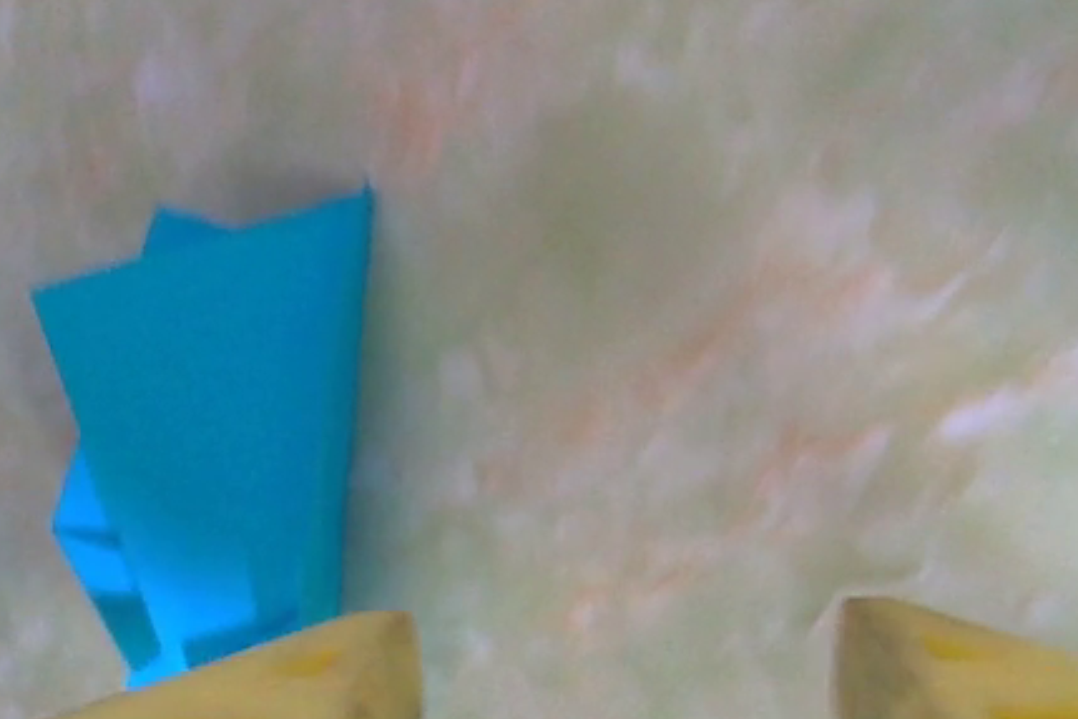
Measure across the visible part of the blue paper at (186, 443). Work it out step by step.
Real size ≈ 6.4 cm
Opposite edges: (79, 453), (352, 429)
Apparent size = √((352 - 79)² + (453 - 429)²) = 274 px
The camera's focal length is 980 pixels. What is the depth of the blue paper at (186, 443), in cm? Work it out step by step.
Distance = focal length × real size / apparent size = 980 × 6.4 / 274 = 22.9 cm
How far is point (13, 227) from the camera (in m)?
0.361
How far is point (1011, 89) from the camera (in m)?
0.190
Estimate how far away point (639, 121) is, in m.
0.230
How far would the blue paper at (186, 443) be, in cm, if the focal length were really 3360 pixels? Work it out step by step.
Distance = focal length × real size / apparent size = 3360 × 6.4 / 274 = 78.5 cm
